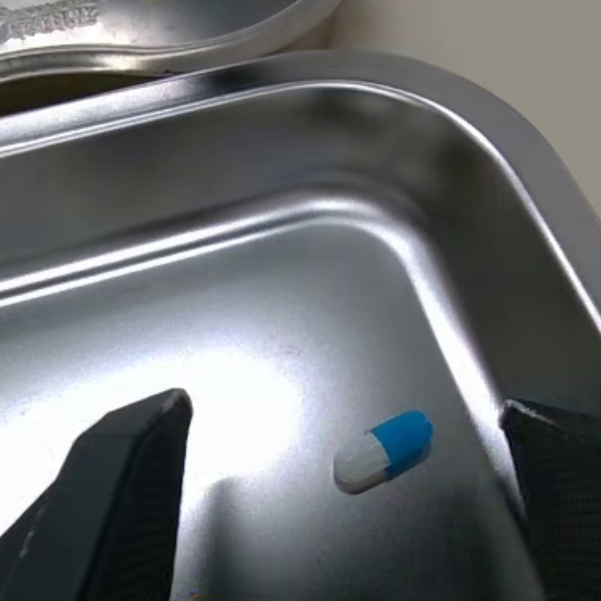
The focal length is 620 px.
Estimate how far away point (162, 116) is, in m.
0.125
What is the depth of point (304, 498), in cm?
11.7
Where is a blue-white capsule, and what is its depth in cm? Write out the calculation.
Position in the image: (383, 449)
Endpoints: (334, 477), (432, 428)
Apparent size = sqrt((432 - 334)^2 + (477 - 428)^2) = 110 px
Physical size ≈ 2.1 cm
Depth = focal length * physical size / apparent size = 620 * 2.1 / 110 = 11.8 cm
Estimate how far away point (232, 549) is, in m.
0.114
